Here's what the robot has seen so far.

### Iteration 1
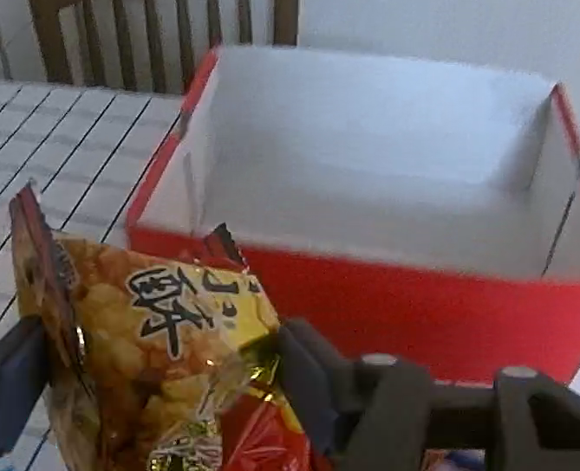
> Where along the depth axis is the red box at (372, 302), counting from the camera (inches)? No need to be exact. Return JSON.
{"answer_in": 14}
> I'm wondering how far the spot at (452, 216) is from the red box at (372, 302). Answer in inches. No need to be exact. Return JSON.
{"answer_in": 8}
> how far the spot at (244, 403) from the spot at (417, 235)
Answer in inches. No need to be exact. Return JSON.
{"answer_in": 15}

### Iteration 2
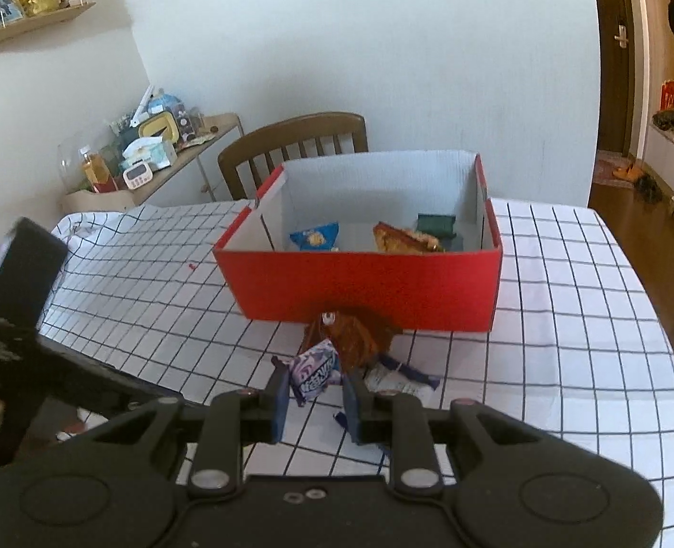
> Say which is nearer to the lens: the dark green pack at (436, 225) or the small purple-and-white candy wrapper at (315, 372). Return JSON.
{"answer": "small purple-and-white candy wrapper"}
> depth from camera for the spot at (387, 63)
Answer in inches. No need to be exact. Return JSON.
{"answer_in": 39}
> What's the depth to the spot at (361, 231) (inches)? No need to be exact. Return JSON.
{"answer_in": 20}
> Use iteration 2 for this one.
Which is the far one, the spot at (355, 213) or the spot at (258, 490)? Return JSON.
{"answer": "spot at (355, 213)"}
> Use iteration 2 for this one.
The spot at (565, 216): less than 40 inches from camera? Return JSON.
{"answer": true}
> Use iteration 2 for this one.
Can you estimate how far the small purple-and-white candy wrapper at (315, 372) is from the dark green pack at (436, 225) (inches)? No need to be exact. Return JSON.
{"answer_in": 15}
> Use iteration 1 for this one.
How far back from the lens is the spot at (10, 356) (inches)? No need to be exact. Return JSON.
{"answer_in": 4}
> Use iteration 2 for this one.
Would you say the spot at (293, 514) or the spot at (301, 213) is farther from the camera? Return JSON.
{"answer": "spot at (301, 213)"}
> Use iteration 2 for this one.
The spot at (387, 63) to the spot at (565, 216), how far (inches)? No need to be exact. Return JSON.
{"answer_in": 32}
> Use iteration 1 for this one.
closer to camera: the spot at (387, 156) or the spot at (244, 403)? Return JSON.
{"answer": "spot at (244, 403)"}
